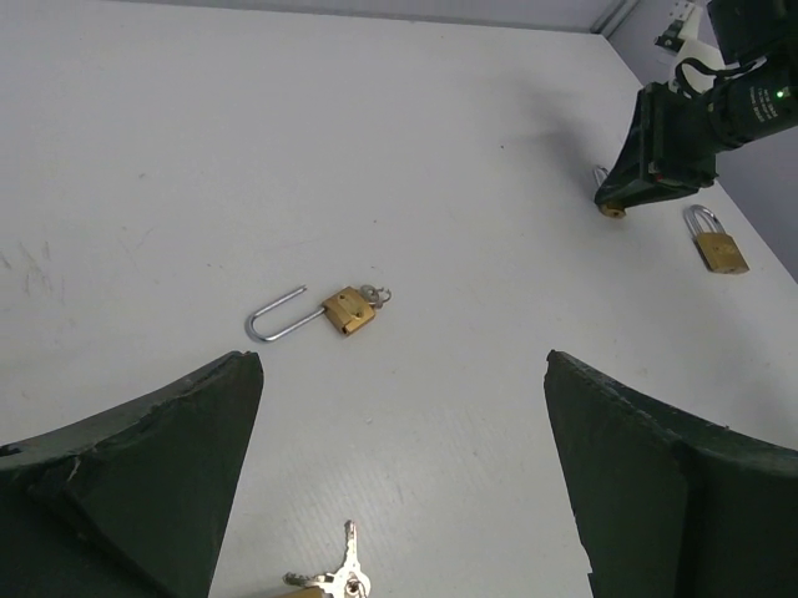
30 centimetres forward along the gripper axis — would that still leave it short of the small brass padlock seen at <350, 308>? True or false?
false
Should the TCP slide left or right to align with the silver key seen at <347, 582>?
left
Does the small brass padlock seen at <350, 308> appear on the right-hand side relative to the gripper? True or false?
false
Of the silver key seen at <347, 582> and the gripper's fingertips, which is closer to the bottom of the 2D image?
the silver key seen at <347, 582>
